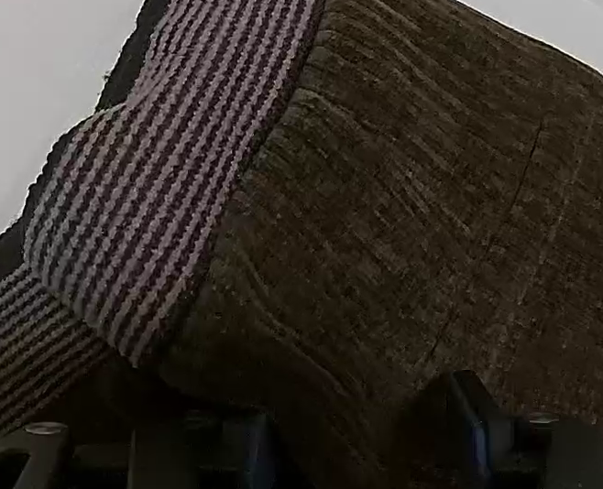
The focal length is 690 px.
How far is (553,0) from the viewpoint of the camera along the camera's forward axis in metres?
0.237

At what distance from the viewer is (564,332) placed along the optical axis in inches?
5.79

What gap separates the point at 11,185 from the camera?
0.203 metres

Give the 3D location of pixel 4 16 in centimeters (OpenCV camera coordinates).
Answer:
(-10.4, -7.7, 21.0)

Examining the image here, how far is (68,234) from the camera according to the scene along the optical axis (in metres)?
0.120

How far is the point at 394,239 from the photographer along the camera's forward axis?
0.133 meters

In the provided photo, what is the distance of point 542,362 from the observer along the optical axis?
146 millimetres

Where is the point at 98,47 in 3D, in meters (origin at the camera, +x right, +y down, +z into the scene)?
(-0.068, -0.064, 0.212)

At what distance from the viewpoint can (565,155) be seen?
0.146 metres

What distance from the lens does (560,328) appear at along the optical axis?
0.147 metres

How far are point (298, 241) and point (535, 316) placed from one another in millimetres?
59

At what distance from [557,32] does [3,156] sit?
20.2 centimetres

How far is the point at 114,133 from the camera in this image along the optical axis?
0.122m

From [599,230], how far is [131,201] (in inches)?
4.11

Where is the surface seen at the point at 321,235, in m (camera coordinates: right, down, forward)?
(0.004, -0.002, 0.127)
